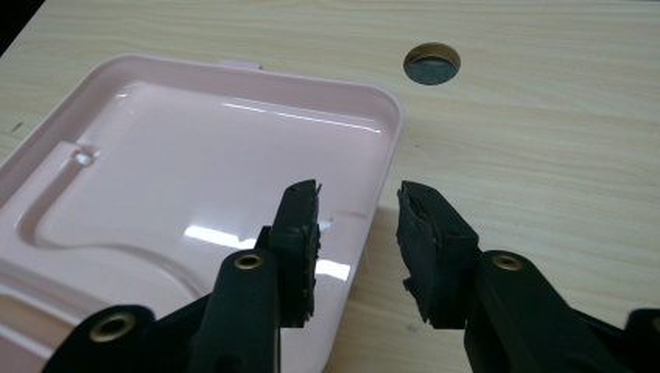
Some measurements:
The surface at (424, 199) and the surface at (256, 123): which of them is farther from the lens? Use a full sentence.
Comparing the surface at (256, 123) and the surface at (424, 199), the more distant object is the surface at (256, 123).
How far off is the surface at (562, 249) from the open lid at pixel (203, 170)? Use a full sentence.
The distance from the open lid at pixel (203, 170) to the surface at (562, 249) is 23.9 cm.
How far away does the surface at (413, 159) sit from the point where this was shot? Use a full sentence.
The depth of the surface at (413, 159) is 26.9 cm.
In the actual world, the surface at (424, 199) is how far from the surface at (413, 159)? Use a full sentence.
The surface at (424, 199) and the surface at (413, 159) sit about 18.5 cm from each other.
